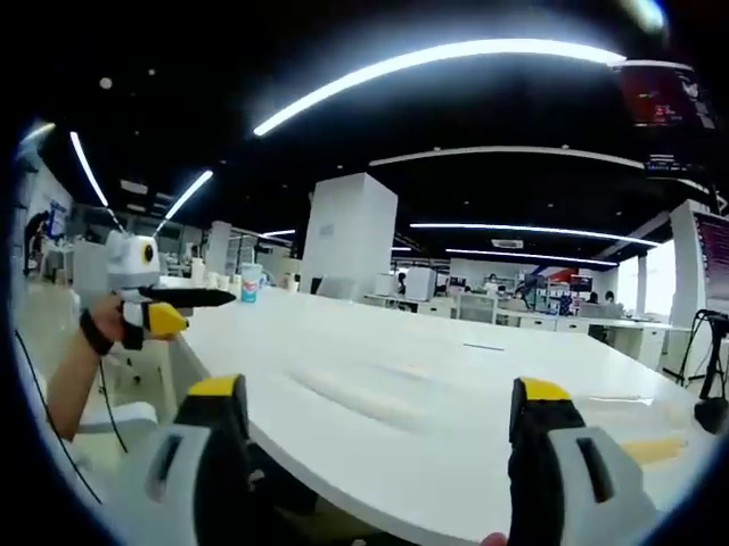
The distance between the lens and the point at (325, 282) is 2.41 meters.
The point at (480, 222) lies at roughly 4.85 meters from the camera.
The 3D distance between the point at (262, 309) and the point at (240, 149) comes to 3.60 meters.
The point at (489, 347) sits 0.60 meters from the camera.
